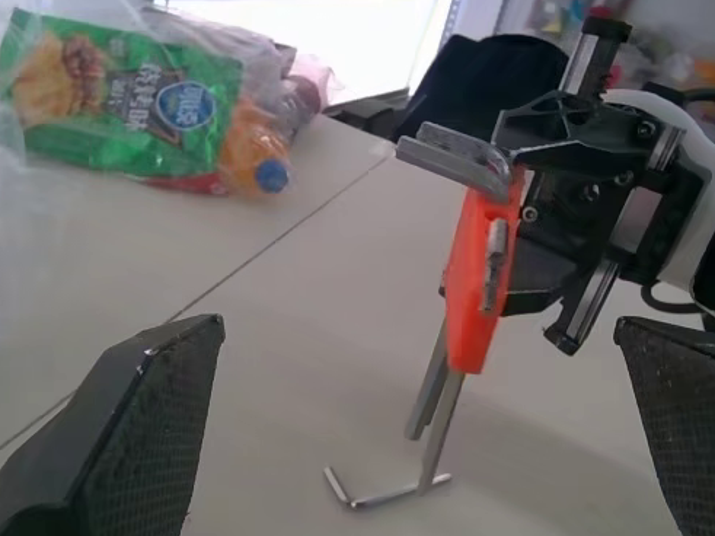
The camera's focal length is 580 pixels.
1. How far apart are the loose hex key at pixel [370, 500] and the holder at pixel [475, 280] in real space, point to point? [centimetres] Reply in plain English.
The distance from the loose hex key at pixel [370, 500] to the holder at pixel [475, 280] is 20.4cm.
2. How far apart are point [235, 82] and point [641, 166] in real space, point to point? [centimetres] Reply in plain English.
The distance from point [235, 82] to point [641, 166] is 47.2cm.
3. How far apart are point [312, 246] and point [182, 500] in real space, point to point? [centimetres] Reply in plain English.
The distance from point [312, 246] to point [182, 500] is 41.5cm.
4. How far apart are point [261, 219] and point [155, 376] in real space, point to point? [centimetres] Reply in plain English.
The distance from point [261, 219] to point [155, 376] is 44.1cm.
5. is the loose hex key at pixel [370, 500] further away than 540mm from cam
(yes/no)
No
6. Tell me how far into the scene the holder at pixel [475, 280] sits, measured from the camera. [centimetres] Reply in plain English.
From the viewpoint of this photo, the holder at pixel [475, 280] is 12.0cm away.
